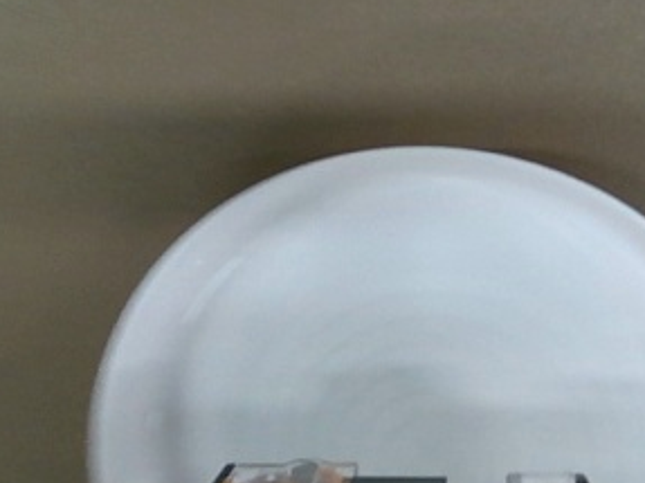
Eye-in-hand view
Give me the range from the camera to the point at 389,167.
Estimated at 8.5 in.
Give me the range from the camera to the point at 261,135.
Estimated at 9.3 in.
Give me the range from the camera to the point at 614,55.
Estimated at 8.2 in.
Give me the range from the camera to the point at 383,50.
Estimated at 8.8 in.
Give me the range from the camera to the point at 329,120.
Estimated at 9.1 in.
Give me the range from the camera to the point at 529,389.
Estimated at 8.9 in.
